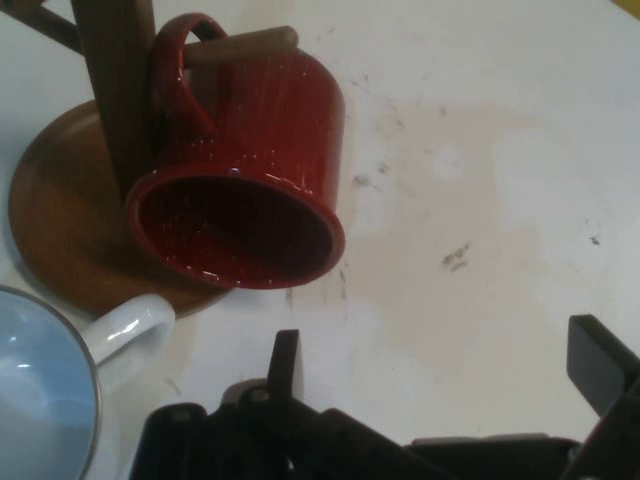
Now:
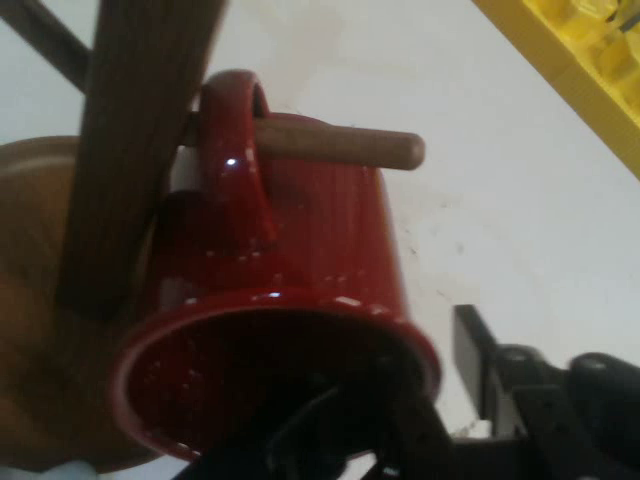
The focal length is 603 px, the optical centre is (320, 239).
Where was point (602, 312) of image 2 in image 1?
[590, 138]
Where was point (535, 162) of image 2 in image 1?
[515, 17]
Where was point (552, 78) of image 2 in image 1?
out of view
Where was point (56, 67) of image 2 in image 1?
[61, 42]
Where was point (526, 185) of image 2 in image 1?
[507, 41]
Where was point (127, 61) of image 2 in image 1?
[94, 27]
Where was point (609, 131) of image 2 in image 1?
out of view
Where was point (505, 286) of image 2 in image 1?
[490, 134]
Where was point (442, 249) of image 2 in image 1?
[427, 115]
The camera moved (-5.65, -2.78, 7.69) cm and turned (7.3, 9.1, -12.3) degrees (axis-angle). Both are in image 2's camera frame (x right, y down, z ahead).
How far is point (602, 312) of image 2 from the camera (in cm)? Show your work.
In image 1: (590, 138)
Lens distortion: small
Corrected for the turn = (590, 138) rotated by (-7.3, -9.1, 12.3) degrees = (487, 265)
Shift in x = 487 - 602 = -115 px
Pixels from centre = 487 - 320 = 167 px
Depth = (focal length × move right - pixels from centre × move ahead) / shift = (603 × (-5.65) - 167 × 7.69) / (-115) = (-3406.95 - 1284.23) / (-115) = -4691.18 / (-115) = 40.8 cm
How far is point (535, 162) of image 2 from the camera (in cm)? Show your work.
In image 1: (515, 17)
Lens distortion: small
Corrected for the turn = (515, 17) rotated by (-7.3, -9.1, 12.3) degrees = (441, 140)
Shift in x = 441 - 535 = -94 px
Pixels from centre = 441 - 320 = 121 px
Depth = (focal length × move right - pixels from centre × move ahead) / shift = (603 × (-5.65) - 121 × 7.69) / (-94) = (-3406.95 - 930.49) / (-94) = -4337.44 / (-94) = 46.1 cm
